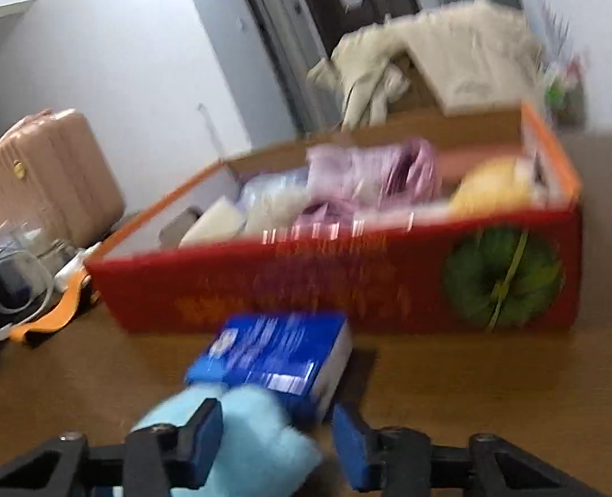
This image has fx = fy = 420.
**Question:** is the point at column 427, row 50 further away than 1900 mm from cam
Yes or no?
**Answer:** No

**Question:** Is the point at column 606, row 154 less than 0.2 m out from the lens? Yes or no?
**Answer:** No

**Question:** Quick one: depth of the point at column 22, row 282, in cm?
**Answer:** 50.9 cm

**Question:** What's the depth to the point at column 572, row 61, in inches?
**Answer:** 57.6 in

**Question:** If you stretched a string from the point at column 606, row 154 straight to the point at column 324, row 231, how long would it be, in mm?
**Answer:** 350 mm

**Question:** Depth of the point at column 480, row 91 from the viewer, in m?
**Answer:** 0.862 m

